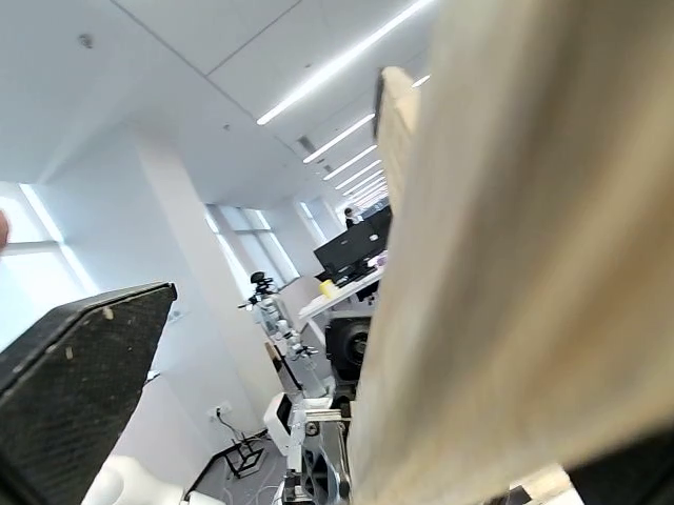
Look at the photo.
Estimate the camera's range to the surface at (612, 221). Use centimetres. 4.9 centimetres
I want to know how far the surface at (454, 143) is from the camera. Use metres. 0.056 metres
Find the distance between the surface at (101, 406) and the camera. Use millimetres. 63 millimetres
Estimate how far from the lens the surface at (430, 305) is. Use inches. 2.6 inches
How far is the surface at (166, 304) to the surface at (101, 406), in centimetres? 3.4 centimetres
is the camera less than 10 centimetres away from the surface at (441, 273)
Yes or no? yes
